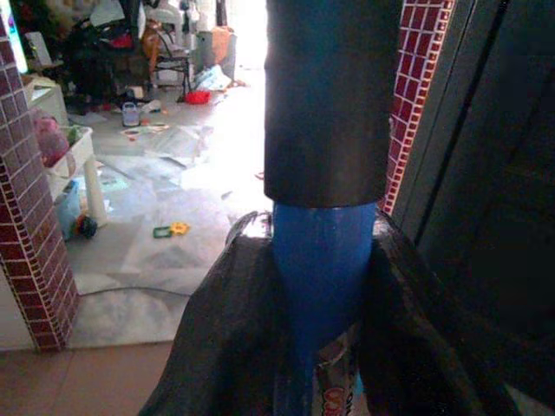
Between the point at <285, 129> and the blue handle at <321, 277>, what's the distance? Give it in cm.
About 2.8 cm.
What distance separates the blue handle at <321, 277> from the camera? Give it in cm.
About 6.7 cm.
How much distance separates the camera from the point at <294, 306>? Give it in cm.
About 7.1 cm.
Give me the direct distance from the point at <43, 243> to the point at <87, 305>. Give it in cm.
About 30.4 cm.
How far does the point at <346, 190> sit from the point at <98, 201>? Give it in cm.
About 147.6 cm.
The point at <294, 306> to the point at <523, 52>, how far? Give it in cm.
About 81.7 cm.
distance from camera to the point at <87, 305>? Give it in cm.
About 106.5 cm.
